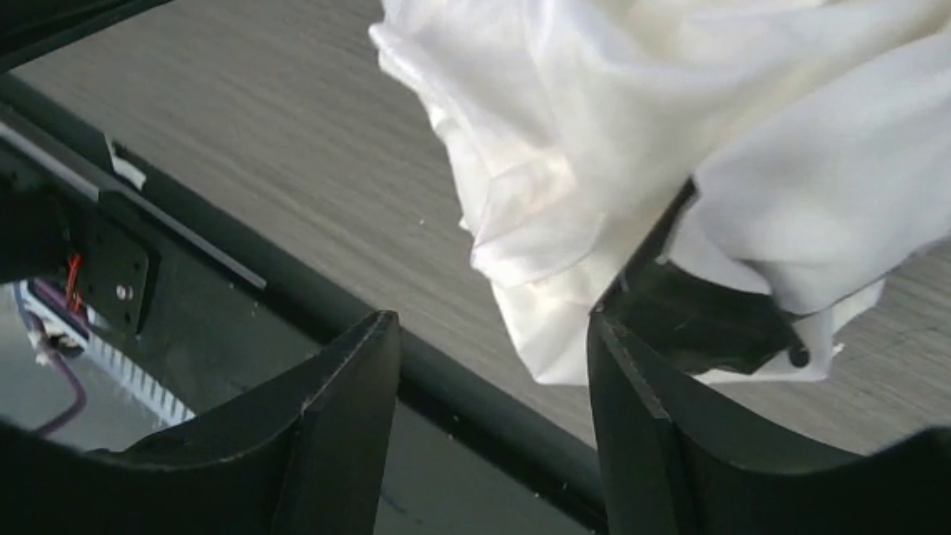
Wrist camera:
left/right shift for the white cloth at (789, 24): 0.075 m to the right.
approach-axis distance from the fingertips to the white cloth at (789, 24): 0.066 m.
